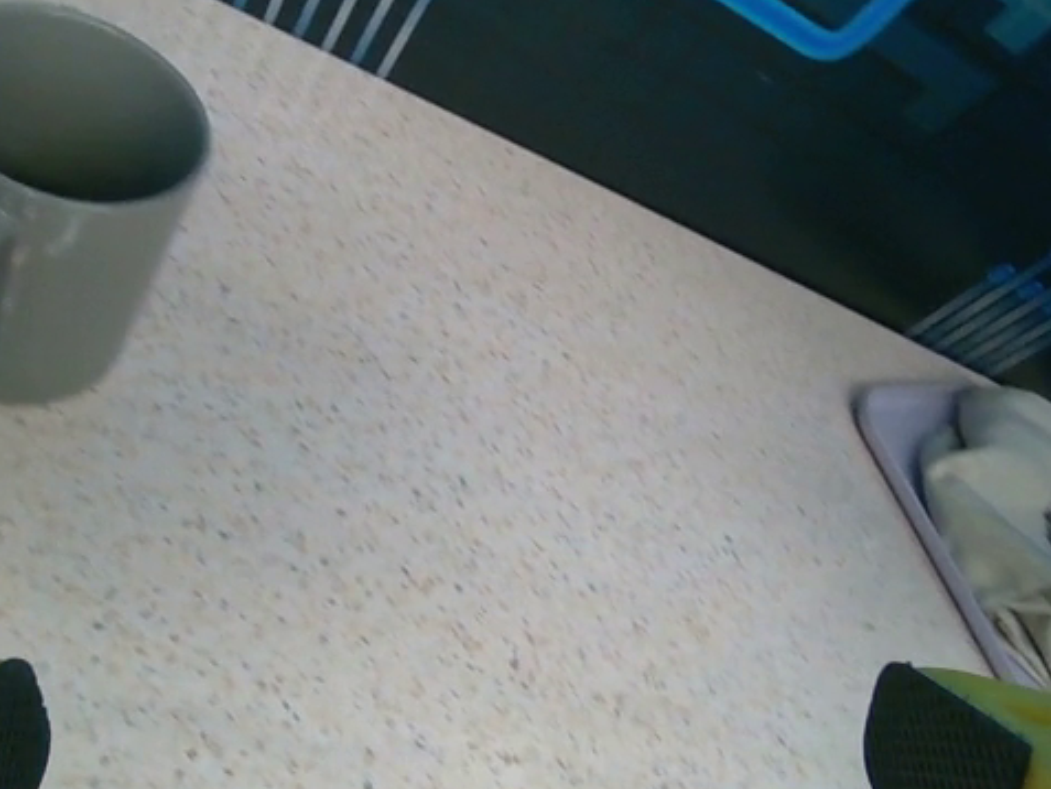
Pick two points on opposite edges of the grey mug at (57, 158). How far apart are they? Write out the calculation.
Real size ~ 13.4 cm
Edges: (34, 405), (71, 10)
Apparent size = sqrt((71 - 34)**2 + (405 - 10)**2) = 397 px
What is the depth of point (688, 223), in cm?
62.8
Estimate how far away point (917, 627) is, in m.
0.518
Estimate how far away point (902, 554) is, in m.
0.550
